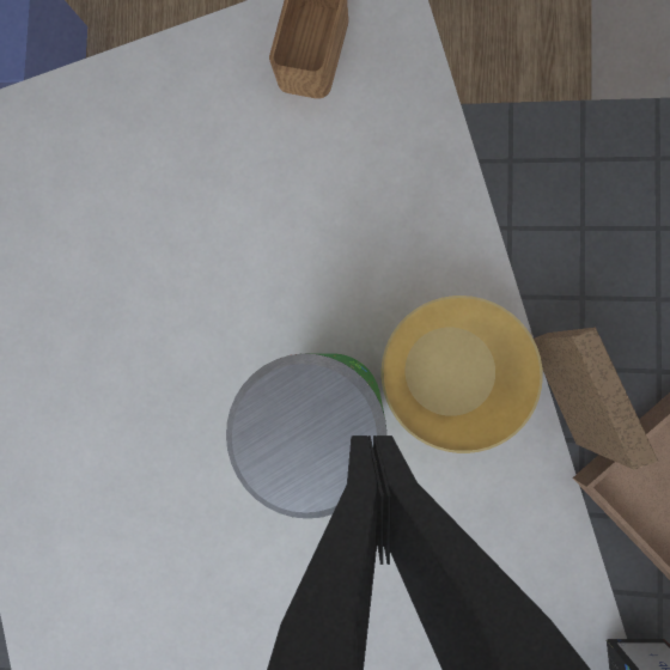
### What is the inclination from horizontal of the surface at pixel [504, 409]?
60°

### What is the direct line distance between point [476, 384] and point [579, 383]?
6.0 cm

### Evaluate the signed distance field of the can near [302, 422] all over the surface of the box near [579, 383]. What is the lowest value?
10.7 cm

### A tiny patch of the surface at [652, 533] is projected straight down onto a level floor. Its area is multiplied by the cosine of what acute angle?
0°

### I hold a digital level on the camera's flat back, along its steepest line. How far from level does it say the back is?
6°

